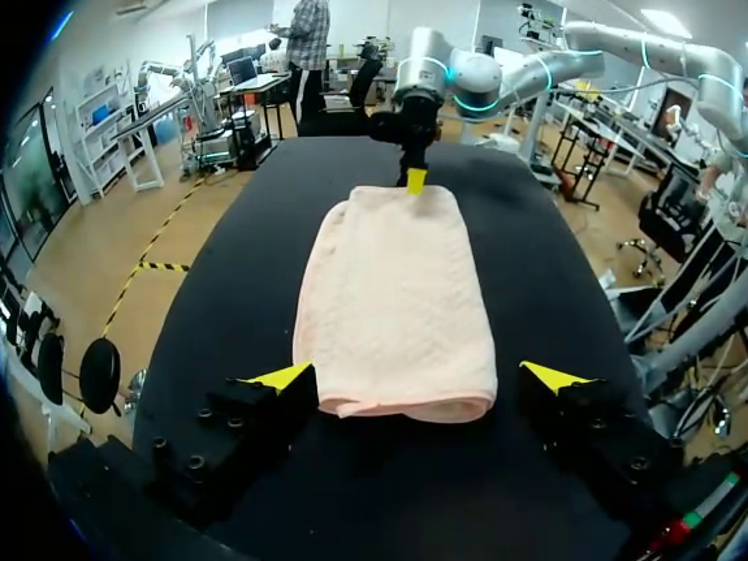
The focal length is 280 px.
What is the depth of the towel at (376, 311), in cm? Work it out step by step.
True size ≈ 21.5 cm
Edge pixels: (294, 331), (479, 287)
Size in pixels = sqrt((479 - 294)^2 + (331 - 287)^2) = 190 px
Depth = focal length * true size / size in pixels = 280 * 21.5 / 190 = 31.7 cm
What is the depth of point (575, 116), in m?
1.64
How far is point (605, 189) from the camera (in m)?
2.35
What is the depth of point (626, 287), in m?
1.41
